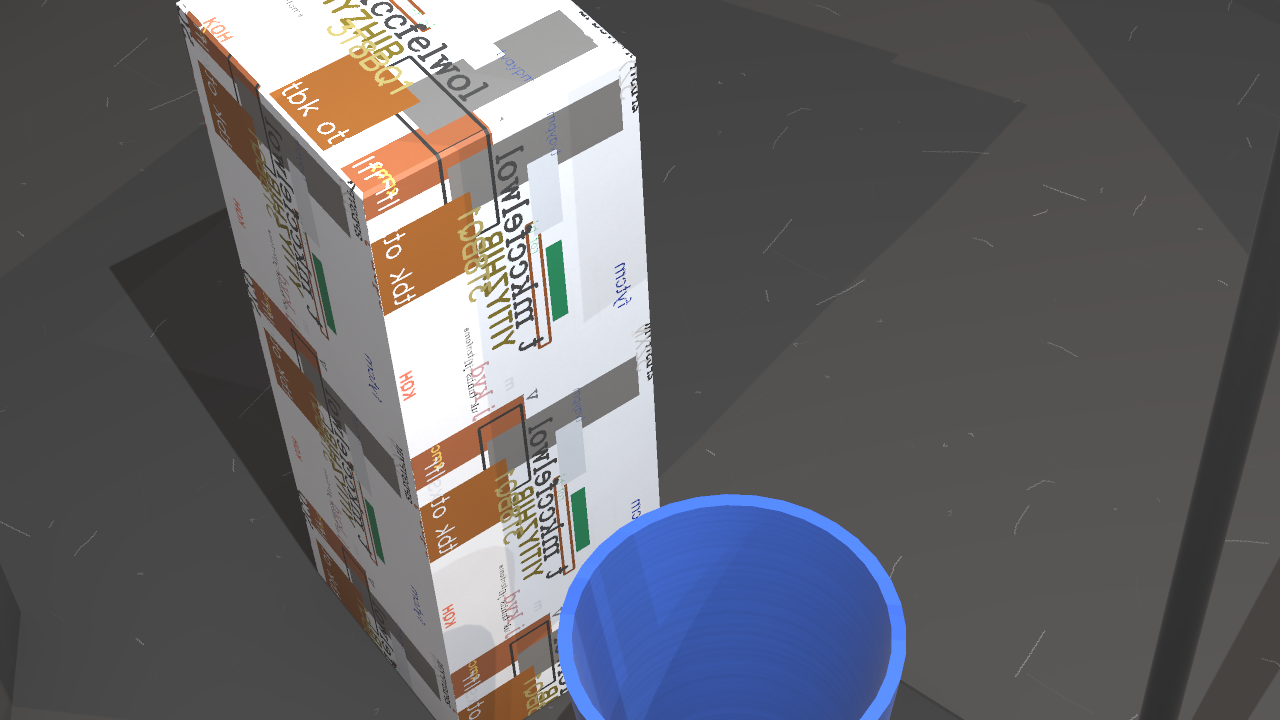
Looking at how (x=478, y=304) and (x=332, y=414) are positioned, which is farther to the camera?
(x=332, y=414)

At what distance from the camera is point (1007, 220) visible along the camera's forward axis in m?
0.699

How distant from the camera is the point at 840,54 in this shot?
752 millimetres

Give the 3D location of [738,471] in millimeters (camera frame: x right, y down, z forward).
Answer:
(28, 31, 639)

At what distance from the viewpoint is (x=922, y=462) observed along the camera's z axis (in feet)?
2.095

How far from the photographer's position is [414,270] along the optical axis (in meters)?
0.451

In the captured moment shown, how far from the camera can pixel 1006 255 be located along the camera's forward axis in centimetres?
69.0

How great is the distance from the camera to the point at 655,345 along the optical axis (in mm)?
671

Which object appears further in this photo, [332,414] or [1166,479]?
[1166,479]

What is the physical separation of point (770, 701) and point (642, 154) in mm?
240

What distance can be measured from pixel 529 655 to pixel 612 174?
152mm

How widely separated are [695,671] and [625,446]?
0.181 feet

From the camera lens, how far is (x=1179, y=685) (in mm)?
469

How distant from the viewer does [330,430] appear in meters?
0.534

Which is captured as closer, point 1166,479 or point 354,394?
point 354,394

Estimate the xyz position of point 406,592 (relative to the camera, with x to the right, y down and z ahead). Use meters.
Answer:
(-0.056, 0.056, 0.549)

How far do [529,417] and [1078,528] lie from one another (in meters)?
0.188

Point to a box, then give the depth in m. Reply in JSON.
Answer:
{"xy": [443, 309], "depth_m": 0.464}
